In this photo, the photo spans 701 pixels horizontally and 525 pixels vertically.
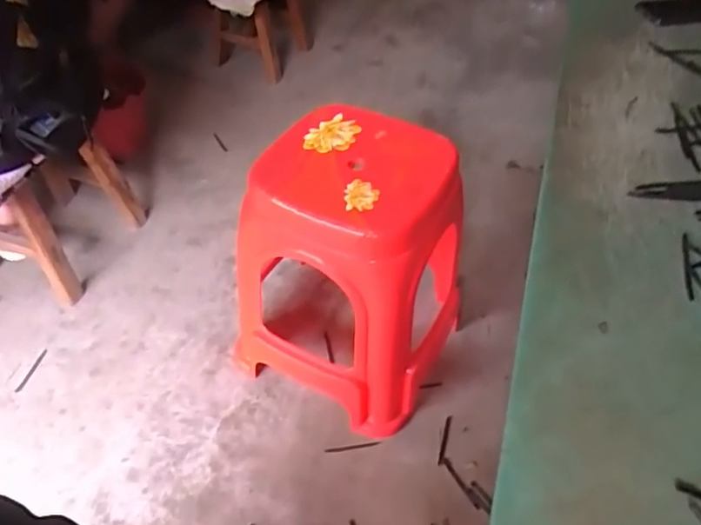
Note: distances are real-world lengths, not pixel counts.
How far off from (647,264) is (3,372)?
1247 mm

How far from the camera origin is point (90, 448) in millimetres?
1117

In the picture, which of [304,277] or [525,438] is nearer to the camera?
[525,438]

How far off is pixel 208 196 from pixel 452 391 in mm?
833

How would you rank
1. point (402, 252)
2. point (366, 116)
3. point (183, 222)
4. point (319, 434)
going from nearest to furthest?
point (402, 252) < point (366, 116) < point (319, 434) < point (183, 222)

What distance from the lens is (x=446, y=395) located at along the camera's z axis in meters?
1.148

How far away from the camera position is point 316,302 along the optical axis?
52.89 inches

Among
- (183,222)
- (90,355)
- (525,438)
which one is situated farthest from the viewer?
(183,222)

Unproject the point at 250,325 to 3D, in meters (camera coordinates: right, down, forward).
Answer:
(-0.184, 0.116, 1.073)

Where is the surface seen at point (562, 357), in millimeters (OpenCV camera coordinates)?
(193, 87, 530)

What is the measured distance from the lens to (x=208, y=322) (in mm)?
1288

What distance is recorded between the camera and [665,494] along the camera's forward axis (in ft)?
1.479

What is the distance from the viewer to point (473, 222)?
155.0cm

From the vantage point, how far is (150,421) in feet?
3.659

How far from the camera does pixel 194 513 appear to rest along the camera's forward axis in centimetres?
103.2

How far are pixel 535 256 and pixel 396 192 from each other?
0.303 meters

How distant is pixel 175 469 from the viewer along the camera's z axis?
106.7 cm

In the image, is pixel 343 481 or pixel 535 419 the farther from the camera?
pixel 343 481

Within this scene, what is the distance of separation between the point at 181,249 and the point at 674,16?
1.138 m

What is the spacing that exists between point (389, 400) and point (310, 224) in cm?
40.2

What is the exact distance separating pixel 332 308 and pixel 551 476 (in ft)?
2.956

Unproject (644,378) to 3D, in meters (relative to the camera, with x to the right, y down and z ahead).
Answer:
(0.263, 0.104, 0.521)

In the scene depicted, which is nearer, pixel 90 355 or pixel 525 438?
pixel 525 438
